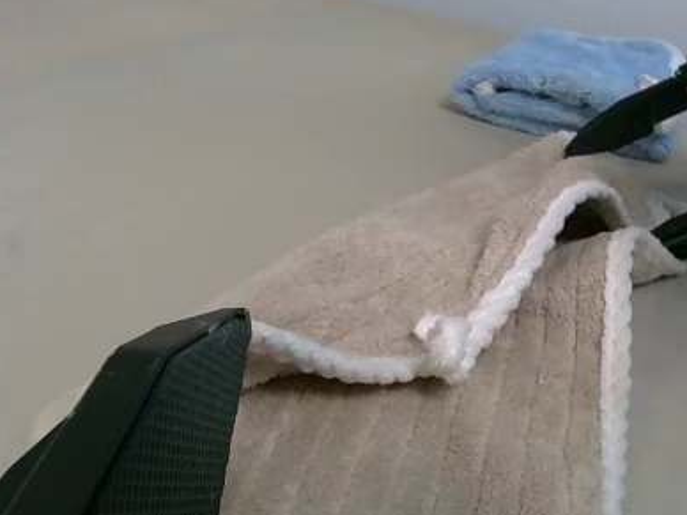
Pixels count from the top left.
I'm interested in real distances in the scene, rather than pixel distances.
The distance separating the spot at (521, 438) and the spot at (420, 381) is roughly 1.4in.
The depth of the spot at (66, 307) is 10.2in.
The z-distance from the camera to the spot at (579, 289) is 10.1in.
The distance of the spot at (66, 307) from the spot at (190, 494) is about 7.7in.
